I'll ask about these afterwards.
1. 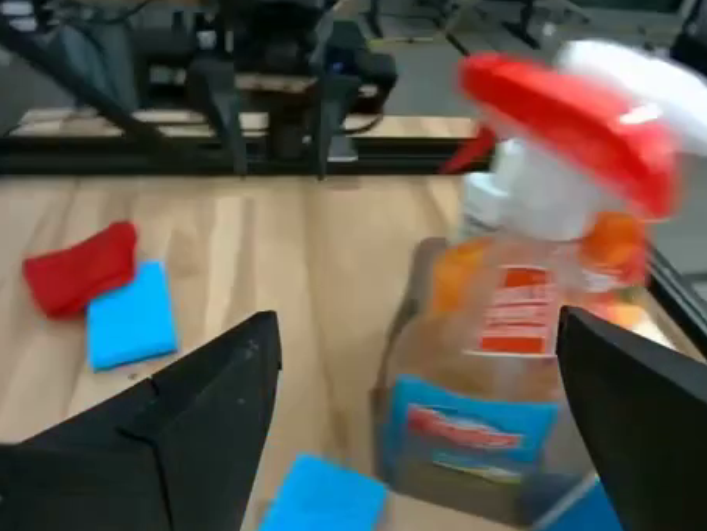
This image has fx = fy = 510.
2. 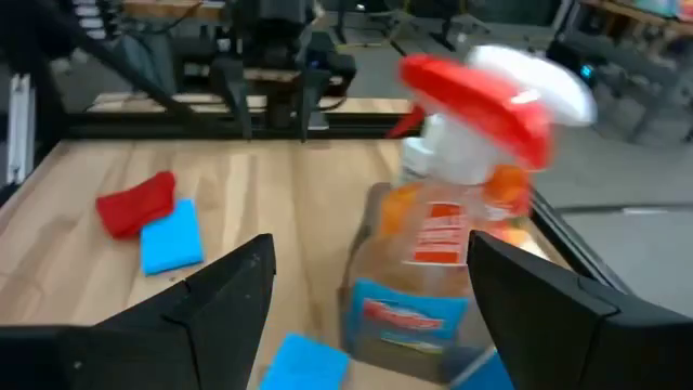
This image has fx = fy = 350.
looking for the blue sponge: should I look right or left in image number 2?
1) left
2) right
1)
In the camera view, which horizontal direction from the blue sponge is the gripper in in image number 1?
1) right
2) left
1)
